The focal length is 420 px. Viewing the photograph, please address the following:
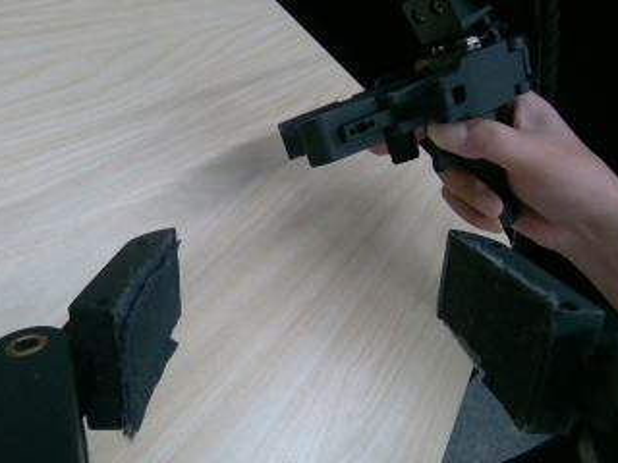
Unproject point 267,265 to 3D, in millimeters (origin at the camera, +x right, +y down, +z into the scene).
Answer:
(-29, 23, 285)

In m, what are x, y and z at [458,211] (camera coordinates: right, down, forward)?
(0.094, -0.013, 0.273)

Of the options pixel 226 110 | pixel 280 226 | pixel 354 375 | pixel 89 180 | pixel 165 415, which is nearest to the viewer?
pixel 165 415

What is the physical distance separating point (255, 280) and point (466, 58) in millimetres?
172

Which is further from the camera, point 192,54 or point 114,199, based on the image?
point 192,54

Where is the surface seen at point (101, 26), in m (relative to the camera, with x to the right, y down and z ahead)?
(-0.162, -0.161, 0.313)

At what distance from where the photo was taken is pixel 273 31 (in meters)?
0.45

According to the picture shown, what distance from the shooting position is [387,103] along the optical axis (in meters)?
0.21

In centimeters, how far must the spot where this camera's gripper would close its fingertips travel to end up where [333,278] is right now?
20.0

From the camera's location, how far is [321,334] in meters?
0.28

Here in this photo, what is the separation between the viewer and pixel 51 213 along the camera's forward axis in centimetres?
22.1

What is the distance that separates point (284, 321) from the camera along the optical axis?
0.27 meters

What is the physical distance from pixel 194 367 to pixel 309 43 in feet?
1.28

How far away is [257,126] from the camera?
1.159ft

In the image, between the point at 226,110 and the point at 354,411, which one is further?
the point at 226,110

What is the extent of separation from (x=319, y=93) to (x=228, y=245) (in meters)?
0.23

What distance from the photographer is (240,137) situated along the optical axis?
33.4cm

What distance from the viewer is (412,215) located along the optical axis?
407 millimetres

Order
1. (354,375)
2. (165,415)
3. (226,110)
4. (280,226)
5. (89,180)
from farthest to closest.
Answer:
(226,110)
(280,226)
(354,375)
(89,180)
(165,415)

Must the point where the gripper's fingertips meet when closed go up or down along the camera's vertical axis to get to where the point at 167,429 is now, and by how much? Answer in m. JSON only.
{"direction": "down", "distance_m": 0.090}

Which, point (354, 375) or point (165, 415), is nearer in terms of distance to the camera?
point (165, 415)

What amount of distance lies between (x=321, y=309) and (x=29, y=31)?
0.917 feet

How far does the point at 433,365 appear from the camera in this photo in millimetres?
320

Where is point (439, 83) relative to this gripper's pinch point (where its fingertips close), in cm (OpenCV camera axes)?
(6.0, -7.6, 8.5)

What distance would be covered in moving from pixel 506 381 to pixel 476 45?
0.651 ft

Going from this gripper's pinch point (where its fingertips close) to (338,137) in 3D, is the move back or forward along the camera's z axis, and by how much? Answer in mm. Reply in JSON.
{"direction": "forward", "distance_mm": 96}

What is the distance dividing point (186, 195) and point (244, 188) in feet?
0.16
